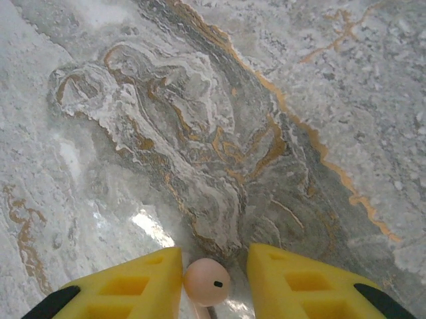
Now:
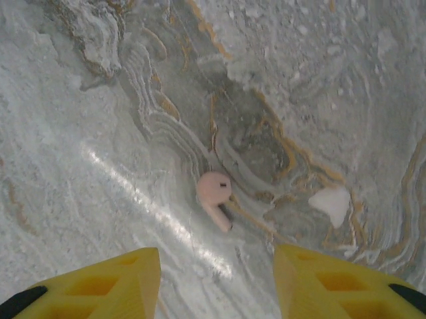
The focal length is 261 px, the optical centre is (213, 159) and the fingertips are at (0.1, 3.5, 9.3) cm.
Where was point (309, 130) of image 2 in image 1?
out of view
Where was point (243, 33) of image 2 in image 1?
[419, 209]
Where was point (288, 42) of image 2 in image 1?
out of view
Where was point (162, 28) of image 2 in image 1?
[298, 202]
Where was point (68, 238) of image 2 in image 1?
out of view
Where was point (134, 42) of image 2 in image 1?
[260, 217]
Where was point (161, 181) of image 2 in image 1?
out of view
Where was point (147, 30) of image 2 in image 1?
[277, 204]
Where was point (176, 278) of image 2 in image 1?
out of view
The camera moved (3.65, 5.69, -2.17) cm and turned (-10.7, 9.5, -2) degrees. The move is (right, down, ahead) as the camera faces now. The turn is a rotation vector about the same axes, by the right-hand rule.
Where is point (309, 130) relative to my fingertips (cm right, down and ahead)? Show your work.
In image 1: out of view, so can't triangulate
Estimated depth ≈ 12.1 cm
Right of the camera = (x − centre x) × depth / focal length = (309 − 213) × 12.1 / 261 = 4.5 cm
Down from the camera = (y − centre y) × depth / focal length = (130 − 159) × 12.1 / 261 = -1.3 cm
Offset = (right, down, depth) − fingertips = (4.5, -1.3, 12.1) − (0.1, 3.5, 9.3) = (4.4, -4.8, 2.8) cm
Between the fingers? no
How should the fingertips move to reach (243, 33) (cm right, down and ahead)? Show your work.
In image 1: (419, 209)
Lens distortion: small
With the camera's turn undone = (419, 209) rotated by (10.7, -9.5, 2) degrees = (353, 163)
Shift in y = 163 − 33 = 130 px
Pixels from centre = 163 − 159 = 4 px
Depth = (focal length × move down − pixels from centre × move ahead) / shift = (261 × 5.69 − 4 × (-2.17)) / 130 = (1485.09 − (-8.68)) / 130 = 1493.77 / 130 = 11.5 cm
Right of the camera = (x − centre x) × depth / focal length = (243 − 213) × 11.5 / 261 = 1.3 cm
Down from the camera = (y − centre y) × depth / focal length = (33 − 159) × 11.5 / 261 = -5.6 cm
Offset = (right, down, depth) − fingertips = (1.3, -5.6, 11.5) − (0.1, 3.5, 9.3) = (1.2, -9.1, 2.2) cm
Between the fingers? no
